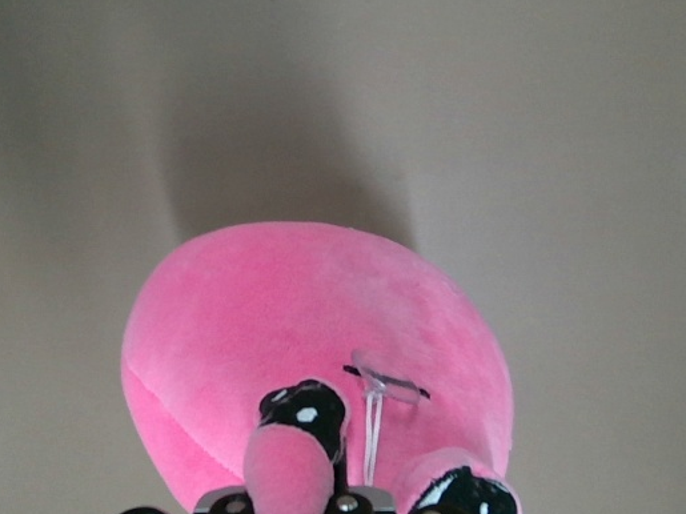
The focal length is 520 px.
i need the depth for the surface at (x=57, y=434)
[inches]
Maybe 18.2 in.
Would you say the surface at (x=414, y=464) or the surface at (x=580, y=298) is farther from the camera?
The surface at (x=580, y=298) is further.
What is the distance between the camera and the surface at (x=394, y=438) in inches?
I'd estimate 6.9 in.
Camera distance of the surface at (x=449, y=108) in inches?
Around 16.6 in.
